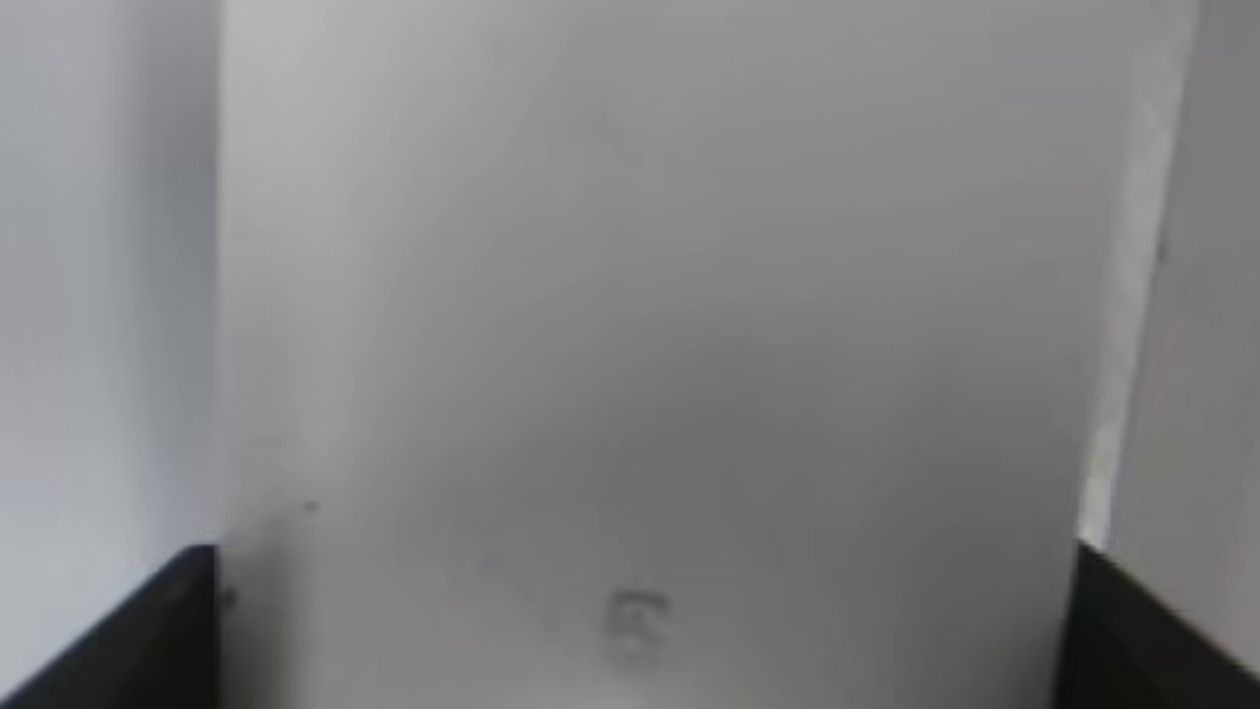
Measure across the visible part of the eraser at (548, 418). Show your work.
Physical span ~ 6.0 cm
Opposite edges: (230, 418), (1088, 418)
Span in pixels = 1088 - 230 = 858 px
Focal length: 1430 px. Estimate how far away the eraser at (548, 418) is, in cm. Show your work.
Depth = focal length * physical span / span in pixels = 1430 * 6.0 / 858 = 10.0 cm
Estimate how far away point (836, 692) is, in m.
0.10
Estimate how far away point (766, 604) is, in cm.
10.3
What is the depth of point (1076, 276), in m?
0.10
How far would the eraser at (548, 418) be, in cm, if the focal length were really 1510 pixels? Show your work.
Depth = focal length * physical span / span in pixels = 1510 * 6.0 / 858 = 10.6 cm
